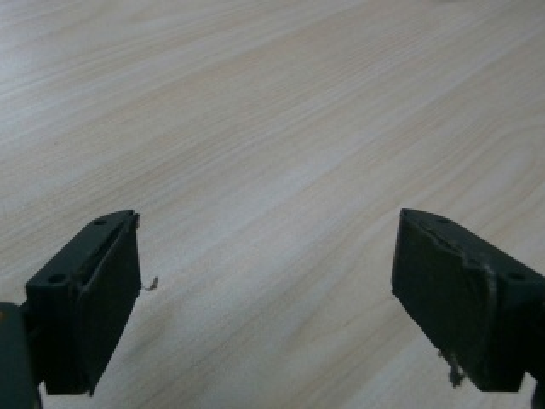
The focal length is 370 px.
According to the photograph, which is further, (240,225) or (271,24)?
(271,24)

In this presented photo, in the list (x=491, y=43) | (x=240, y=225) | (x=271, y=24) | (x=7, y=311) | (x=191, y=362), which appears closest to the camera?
(x=7, y=311)

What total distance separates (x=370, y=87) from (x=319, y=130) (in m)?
0.05

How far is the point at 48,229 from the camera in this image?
0.402 ft

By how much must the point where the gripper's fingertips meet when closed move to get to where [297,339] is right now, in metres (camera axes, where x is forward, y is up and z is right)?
(0.006, -0.036, 0.009)

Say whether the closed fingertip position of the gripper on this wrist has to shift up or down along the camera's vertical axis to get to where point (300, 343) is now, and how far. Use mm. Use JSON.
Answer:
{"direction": "down", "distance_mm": 37}

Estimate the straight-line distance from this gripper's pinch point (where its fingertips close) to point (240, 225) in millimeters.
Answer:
27

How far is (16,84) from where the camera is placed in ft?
0.51

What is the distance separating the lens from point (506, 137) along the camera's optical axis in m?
0.20

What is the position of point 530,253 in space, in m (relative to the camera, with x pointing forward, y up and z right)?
(0.159, -0.020, 0.104)

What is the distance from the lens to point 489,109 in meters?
0.21

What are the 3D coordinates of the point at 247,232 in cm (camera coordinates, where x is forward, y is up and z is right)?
(13.8, -1.1, -1.0)

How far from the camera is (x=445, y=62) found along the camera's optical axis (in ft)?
0.74

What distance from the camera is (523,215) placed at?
169 millimetres

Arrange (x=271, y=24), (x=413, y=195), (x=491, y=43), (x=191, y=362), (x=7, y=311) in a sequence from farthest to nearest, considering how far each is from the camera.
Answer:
(x=491, y=43) → (x=271, y=24) → (x=413, y=195) → (x=191, y=362) → (x=7, y=311)

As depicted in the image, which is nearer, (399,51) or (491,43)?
(399,51)

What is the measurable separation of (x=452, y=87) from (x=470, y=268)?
0.559 ft

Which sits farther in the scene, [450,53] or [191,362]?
[450,53]

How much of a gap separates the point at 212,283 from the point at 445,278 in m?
0.07

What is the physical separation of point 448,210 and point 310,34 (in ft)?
0.41

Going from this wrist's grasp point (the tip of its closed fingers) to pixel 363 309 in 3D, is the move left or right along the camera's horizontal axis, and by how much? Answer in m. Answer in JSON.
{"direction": "right", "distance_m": 0.032}

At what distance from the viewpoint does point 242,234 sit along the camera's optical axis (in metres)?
0.14

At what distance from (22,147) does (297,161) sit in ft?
0.37

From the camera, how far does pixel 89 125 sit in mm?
150

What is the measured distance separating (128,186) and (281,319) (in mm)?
75

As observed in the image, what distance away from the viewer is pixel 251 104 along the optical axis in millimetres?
175

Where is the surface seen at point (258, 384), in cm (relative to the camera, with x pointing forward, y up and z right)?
(11.1, -5.4, -0.5)
